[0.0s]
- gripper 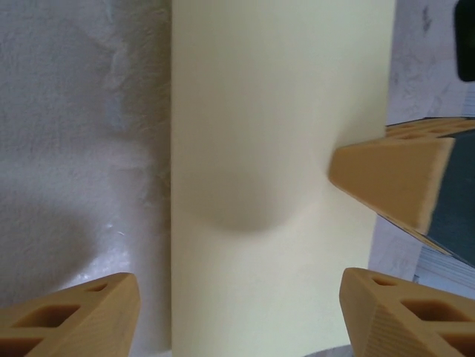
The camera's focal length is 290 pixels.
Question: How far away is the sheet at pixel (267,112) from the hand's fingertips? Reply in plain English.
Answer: The gap is 6.0 cm.

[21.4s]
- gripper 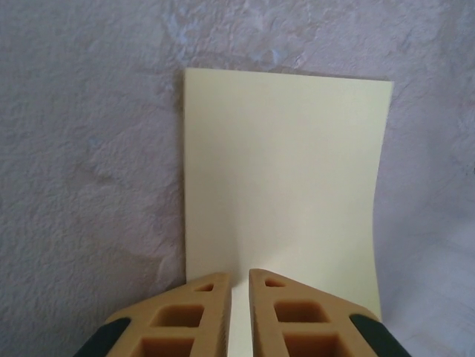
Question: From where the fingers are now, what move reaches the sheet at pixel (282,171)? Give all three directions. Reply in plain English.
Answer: Move 1.5 cm right, 3.1 cm up and 1.8 cm forward.

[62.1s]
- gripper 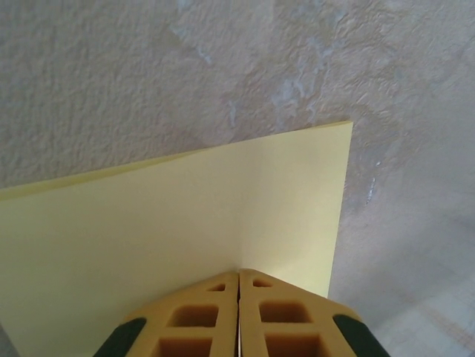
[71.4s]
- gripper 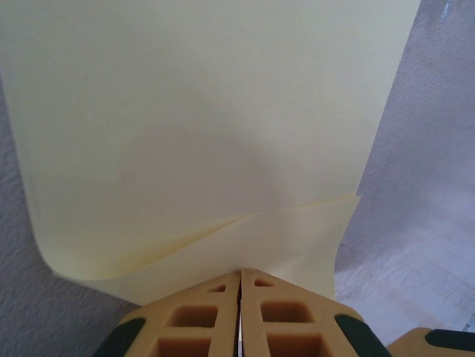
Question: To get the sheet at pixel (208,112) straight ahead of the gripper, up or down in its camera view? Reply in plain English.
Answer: In the picture, up.

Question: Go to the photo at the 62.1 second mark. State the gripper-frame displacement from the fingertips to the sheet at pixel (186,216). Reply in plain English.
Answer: That's 1.3 cm left, 3.1 cm up and 0.8 cm back.

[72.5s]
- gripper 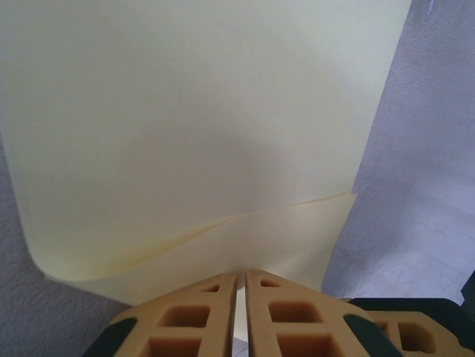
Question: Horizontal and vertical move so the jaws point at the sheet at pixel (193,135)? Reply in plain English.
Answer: Move 1.0 cm left and 5.2 cm up.

